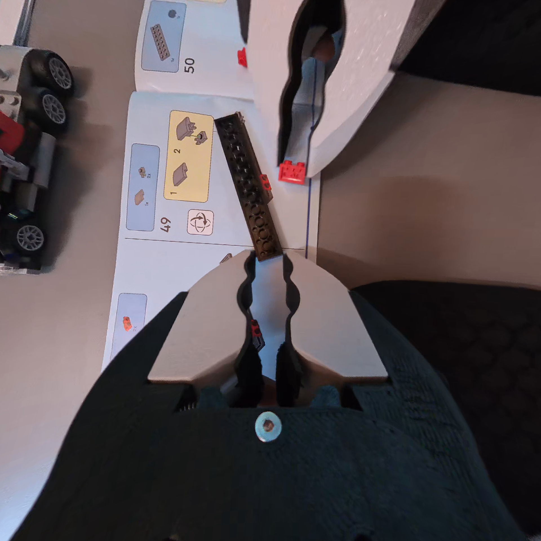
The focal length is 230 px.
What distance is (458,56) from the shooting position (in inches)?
5.91

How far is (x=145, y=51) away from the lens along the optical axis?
0.505 feet

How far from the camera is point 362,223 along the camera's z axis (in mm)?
152

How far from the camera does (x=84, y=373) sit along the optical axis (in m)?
0.136

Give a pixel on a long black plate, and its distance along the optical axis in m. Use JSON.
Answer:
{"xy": [246, 181], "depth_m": 0.145}

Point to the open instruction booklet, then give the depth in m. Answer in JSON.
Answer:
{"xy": [164, 278], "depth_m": 0.143}

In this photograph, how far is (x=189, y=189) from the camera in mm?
148

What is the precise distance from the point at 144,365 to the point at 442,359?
0.147 metres

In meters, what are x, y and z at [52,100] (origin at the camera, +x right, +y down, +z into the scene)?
(-0.132, -0.103, 0.138)

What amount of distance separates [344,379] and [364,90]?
0.380ft

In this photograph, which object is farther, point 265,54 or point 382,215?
point 382,215

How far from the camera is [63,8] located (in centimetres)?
15.6

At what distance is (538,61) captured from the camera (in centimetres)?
14.9

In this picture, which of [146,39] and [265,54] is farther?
[146,39]

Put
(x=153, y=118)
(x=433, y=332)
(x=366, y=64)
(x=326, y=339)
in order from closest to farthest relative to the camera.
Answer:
(x=326, y=339)
(x=366, y=64)
(x=433, y=332)
(x=153, y=118)

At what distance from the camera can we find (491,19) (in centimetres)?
14.6

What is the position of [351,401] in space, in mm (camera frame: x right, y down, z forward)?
(22, 35, 61)

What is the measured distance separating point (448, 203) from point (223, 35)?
7.66 inches

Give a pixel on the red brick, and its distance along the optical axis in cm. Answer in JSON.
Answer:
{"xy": [291, 172], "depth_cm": 13.6}

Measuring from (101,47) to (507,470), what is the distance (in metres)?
0.356
